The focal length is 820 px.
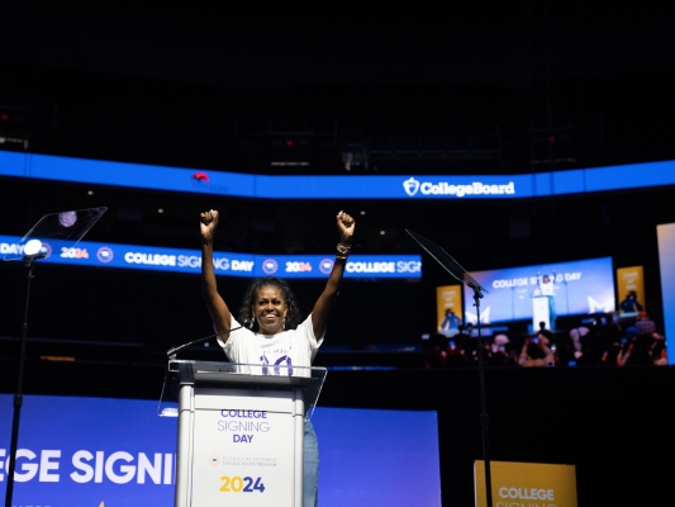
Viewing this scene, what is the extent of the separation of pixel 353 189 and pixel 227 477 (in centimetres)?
1363

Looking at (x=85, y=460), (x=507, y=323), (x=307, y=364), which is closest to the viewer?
(x=307, y=364)

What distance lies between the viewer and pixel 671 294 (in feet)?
35.2

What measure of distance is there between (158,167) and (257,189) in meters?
1.91

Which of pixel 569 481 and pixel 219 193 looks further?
pixel 219 193

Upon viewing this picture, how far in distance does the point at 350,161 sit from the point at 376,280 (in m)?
2.44

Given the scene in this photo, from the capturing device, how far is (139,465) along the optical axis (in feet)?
14.9

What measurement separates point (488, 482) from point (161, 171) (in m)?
12.6

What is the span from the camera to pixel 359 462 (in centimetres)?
465

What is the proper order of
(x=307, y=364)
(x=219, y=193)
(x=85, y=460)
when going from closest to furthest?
(x=307, y=364) < (x=85, y=460) < (x=219, y=193)

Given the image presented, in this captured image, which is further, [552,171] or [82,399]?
[552,171]

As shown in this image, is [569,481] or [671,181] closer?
[569,481]

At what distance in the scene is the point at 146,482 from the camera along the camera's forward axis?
177 inches

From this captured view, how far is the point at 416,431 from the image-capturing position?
186 inches

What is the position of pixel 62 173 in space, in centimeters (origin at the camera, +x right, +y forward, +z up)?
(-498, 1490, 146)

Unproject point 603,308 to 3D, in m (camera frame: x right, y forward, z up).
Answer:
(4.02, 12.29, -0.83)

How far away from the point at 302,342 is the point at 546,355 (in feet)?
19.5

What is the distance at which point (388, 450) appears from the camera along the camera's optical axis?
468 centimetres

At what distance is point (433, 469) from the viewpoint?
464 centimetres

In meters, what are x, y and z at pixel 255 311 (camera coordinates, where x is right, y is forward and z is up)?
(-0.29, 2.89, -0.20)

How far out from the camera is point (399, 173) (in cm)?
1583

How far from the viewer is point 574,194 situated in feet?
48.9

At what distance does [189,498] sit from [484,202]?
547 inches
